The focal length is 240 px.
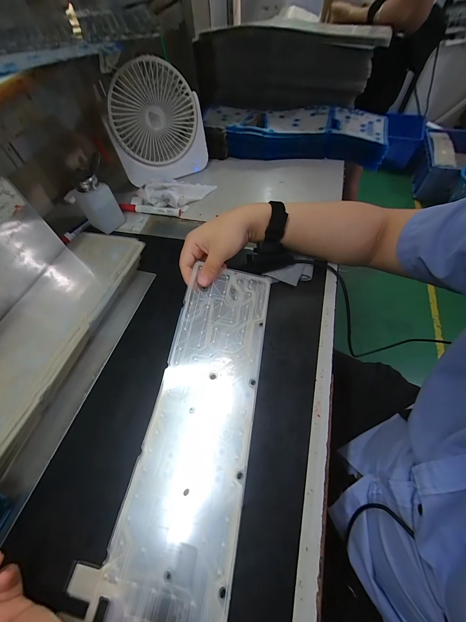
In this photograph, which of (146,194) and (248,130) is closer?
(146,194)

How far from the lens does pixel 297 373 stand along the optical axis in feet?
1.038

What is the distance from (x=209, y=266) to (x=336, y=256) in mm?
211

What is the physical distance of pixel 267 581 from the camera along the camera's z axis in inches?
8.54

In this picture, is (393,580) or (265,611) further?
(393,580)

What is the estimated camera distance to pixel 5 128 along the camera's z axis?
23.2 centimetres

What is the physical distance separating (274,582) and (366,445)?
279 mm

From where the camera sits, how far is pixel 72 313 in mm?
345

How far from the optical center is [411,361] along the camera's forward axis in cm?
120.7

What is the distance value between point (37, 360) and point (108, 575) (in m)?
0.247

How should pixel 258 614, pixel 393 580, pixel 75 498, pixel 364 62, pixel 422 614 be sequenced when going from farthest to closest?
pixel 364 62, pixel 75 498, pixel 393 580, pixel 422 614, pixel 258 614

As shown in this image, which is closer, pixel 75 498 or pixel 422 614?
pixel 422 614

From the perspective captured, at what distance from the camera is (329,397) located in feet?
0.980

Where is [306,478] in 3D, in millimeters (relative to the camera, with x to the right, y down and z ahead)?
(80, 180, 257)

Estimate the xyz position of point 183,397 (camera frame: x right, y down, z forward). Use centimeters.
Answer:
(-6.3, 11.0, 30.5)

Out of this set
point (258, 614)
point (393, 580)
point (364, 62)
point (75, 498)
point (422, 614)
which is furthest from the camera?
point (364, 62)

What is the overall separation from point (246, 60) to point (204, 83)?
0.374 feet

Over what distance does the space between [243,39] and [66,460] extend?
1.001 m

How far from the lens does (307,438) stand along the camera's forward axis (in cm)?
27.4

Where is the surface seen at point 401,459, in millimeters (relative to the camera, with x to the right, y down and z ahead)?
(237, 208, 335)

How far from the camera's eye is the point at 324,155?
1.926 feet

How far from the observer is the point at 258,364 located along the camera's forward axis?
0.323 m

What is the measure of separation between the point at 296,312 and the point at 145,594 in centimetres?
34.6
